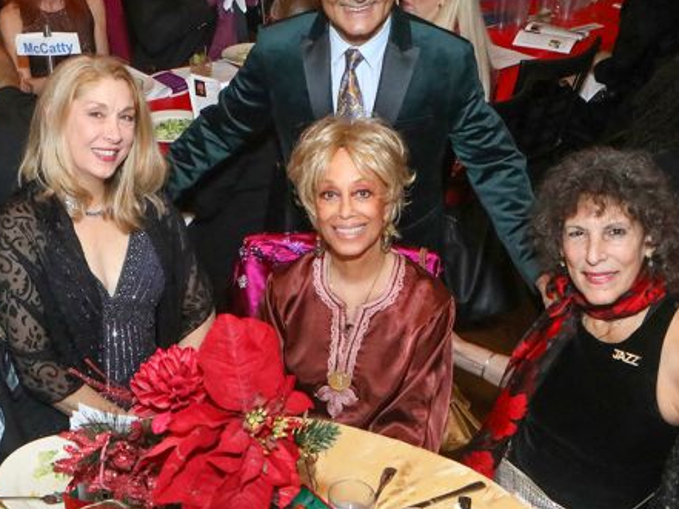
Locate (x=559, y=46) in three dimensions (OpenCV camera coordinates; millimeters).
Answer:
(911, -874, 4837)

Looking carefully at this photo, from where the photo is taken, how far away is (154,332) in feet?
8.98

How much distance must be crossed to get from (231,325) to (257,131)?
197 cm

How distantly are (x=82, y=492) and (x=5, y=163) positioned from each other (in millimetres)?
1612

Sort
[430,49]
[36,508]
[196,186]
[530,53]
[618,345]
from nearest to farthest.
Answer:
1. [36,508]
2. [618,345]
3. [430,49]
4. [196,186]
5. [530,53]

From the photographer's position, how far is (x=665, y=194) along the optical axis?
2.47 metres

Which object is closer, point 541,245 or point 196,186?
point 541,245

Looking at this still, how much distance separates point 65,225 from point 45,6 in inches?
91.5

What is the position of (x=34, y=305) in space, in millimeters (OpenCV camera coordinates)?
(-717, 119, 2499)

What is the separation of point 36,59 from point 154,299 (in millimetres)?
2214

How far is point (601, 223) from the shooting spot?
7.98 ft

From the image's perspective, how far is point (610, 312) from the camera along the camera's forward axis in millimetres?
2418

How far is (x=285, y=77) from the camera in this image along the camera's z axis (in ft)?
9.85

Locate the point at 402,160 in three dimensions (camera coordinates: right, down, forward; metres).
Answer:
(0.14, -0.21, 2.57)

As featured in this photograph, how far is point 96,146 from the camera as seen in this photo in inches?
98.8

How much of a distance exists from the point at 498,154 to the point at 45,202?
1237 millimetres

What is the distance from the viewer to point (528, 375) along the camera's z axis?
2577 mm

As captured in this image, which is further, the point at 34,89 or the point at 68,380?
the point at 34,89

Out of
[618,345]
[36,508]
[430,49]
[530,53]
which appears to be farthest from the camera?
[530,53]

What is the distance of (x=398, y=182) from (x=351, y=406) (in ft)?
1.78

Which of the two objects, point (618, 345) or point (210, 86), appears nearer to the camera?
point (618, 345)

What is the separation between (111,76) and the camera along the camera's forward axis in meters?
2.53

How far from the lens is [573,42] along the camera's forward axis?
16.0 feet
